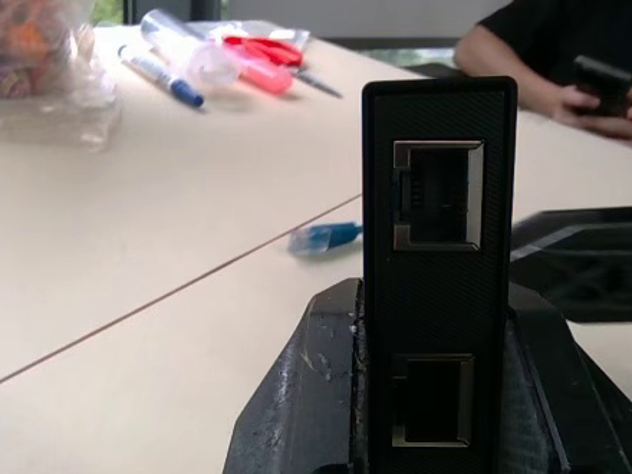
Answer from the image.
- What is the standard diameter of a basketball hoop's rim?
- The standard inside diameter of a basketball rim is 18 inches, or about 46 centimetres.
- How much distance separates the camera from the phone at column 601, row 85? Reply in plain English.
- The camera is separated from the phone at column 601, row 85 by 71.9 cm.
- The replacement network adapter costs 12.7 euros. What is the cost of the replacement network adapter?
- 12.7 euros.
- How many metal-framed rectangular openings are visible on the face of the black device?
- There are two metal-framed openings.
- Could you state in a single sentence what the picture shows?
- The picture shows a black device with sockets held in a gripper over a light-coloured table with assorted items on it.
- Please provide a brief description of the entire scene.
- A black gripper holds a black rectangular device upright above a pale tabletop. Behind it lie a marker, red-handled scissors and a clear plastic bag, while a person in dark clothing holds a dark handheld device at the upper right.
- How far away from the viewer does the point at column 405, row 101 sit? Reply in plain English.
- Seen from the camera, the point at column 405, row 101 lies at a depth of 7.7 cm.
